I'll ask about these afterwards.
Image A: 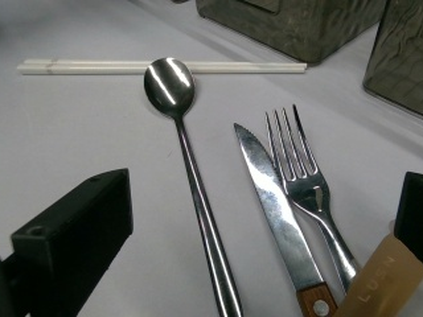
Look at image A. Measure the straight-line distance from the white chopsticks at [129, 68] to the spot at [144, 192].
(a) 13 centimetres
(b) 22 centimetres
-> a
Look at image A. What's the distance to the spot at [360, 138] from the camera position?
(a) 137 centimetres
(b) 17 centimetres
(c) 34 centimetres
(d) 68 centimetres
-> b
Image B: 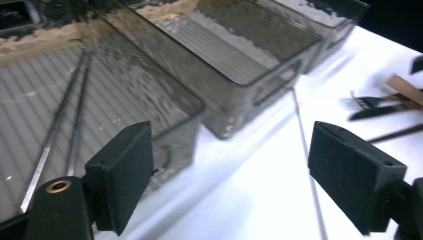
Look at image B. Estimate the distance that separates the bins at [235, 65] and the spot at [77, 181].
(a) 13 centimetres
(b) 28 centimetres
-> b
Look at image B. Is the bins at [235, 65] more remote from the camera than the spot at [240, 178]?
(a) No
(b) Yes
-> b
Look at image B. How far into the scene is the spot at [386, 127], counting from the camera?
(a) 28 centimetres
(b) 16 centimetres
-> a
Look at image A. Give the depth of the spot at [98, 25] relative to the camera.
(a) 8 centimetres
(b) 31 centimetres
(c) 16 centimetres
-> b
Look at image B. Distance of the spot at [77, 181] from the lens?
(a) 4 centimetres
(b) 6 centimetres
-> b
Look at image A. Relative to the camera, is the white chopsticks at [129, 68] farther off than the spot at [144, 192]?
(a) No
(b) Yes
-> b
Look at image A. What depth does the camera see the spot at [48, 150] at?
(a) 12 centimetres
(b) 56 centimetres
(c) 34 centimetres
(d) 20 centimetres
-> d
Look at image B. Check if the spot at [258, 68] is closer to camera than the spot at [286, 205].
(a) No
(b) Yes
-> a
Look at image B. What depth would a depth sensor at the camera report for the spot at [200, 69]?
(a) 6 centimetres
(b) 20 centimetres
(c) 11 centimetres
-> b
